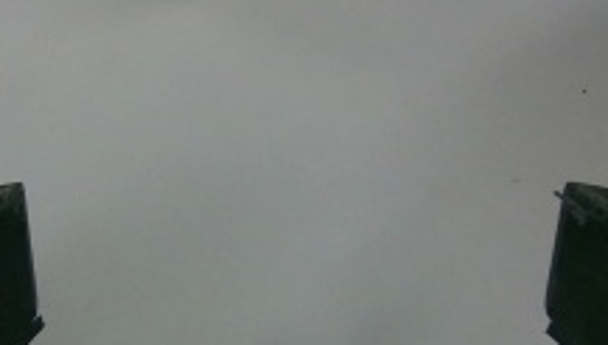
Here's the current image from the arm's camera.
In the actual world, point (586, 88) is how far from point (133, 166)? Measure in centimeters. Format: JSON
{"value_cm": 15.7}
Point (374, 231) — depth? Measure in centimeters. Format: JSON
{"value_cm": 17.3}
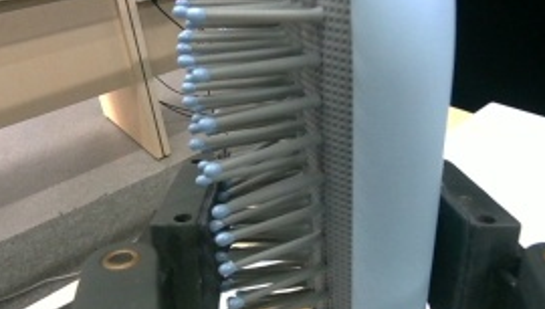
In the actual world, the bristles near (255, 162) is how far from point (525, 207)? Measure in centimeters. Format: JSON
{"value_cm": 33.6}
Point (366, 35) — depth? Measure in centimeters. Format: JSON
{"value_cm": 6.0}
